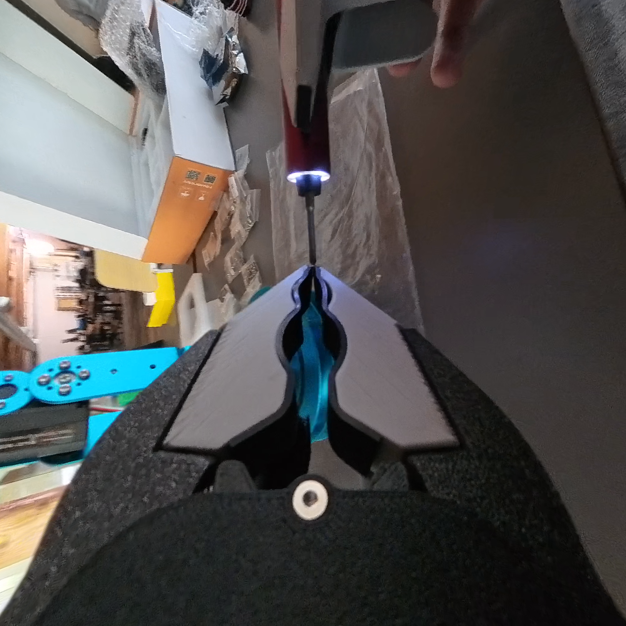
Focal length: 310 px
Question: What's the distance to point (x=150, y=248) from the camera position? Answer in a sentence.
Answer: From the lens, point (x=150, y=248) is about 0.567 metres away.

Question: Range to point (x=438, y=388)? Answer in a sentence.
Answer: From where the picture was taken, point (x=438, y=388) is about 0.077 metres away.

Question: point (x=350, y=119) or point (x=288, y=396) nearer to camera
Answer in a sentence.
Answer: Of the two, point (x=350, y=119) and point (x=288, y=396), the one nearest the camera is point (x=288, y=396).

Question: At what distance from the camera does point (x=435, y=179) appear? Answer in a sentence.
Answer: The z-distance from the camera to point (x=435, y=179) is 0.204 metres.

